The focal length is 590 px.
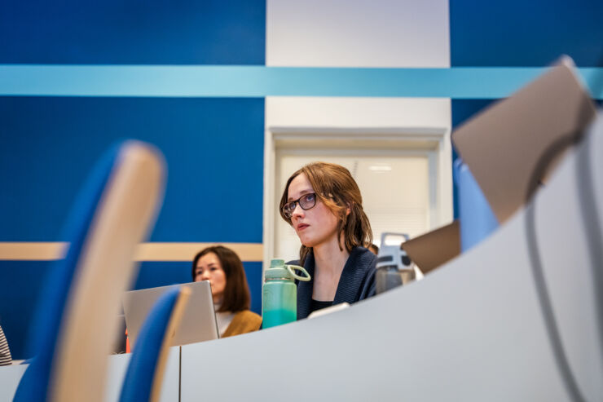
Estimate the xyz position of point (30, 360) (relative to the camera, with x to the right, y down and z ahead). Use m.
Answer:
(-0.19, 0.11, 0.41)

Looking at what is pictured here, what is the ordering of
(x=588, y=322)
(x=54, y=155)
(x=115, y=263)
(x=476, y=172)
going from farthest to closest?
(x=54, y=155) > (x=476, y=172) > (x=588, y=322) > (x=115, y=263)

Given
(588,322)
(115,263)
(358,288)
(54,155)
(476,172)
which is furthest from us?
(54,155)

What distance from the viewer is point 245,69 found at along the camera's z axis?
354cm

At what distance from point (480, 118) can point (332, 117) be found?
9.13 ft

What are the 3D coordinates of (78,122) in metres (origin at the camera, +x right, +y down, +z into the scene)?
(-1.32, -0.46, 3.49)

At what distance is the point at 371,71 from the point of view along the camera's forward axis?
355cm

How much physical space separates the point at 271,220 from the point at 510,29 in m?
1.86

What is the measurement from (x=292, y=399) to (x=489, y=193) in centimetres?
40

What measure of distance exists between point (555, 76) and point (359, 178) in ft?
9.90

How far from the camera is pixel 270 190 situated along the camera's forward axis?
3455 mm

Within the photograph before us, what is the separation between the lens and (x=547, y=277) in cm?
62

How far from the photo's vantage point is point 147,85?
3.53 m

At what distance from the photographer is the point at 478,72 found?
11.6 ft

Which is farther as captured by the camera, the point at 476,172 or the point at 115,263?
the point at 476,172

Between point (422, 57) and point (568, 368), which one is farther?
point (422, 57)

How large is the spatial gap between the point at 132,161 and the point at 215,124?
3142 millimetres

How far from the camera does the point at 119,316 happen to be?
44 cm

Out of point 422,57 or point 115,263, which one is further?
point 422,57

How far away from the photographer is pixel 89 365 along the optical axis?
0.40m

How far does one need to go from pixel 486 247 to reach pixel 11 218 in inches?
129

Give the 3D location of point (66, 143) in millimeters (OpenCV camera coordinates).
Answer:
(-1392, -338, 3477)

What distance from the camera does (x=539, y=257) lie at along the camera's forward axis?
633 millimetres
